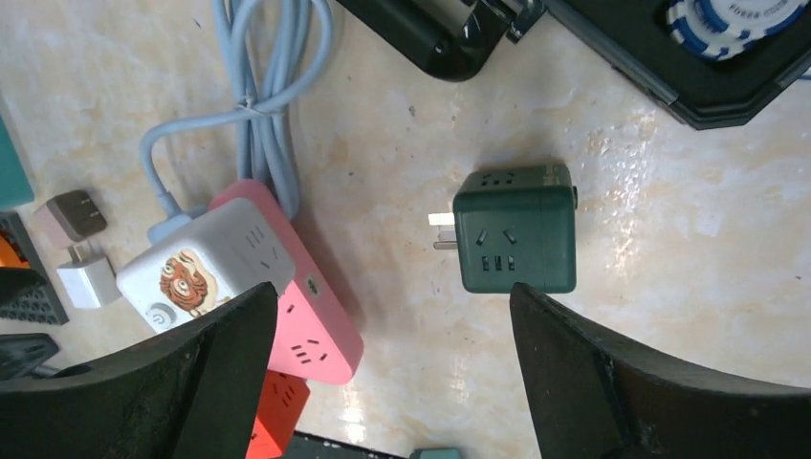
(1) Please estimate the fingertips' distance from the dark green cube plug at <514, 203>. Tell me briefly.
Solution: The distance separating the dark green cube plug at <514, 203> from the fingertips is 82 millimetres.
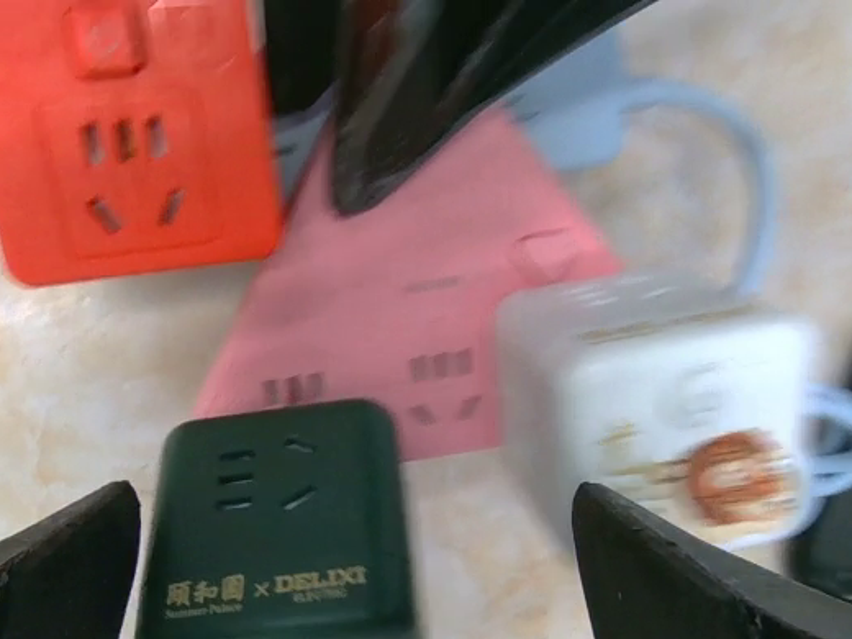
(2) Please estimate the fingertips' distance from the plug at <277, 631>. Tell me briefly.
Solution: The distance separating the plug at <277, 631> from the fingertips is 31 millimetres.
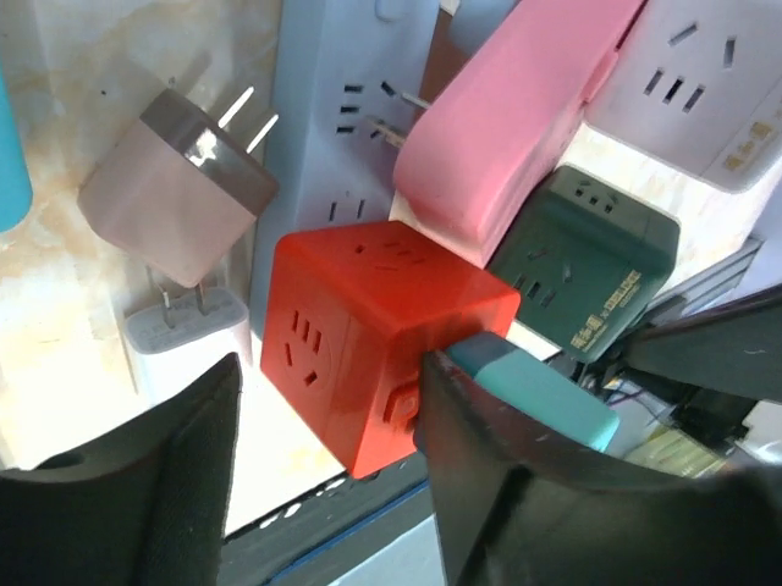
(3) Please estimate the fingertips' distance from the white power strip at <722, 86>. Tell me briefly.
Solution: The distance separating the white power strip at <722, 86> from the fingertips is 139 millimetres.
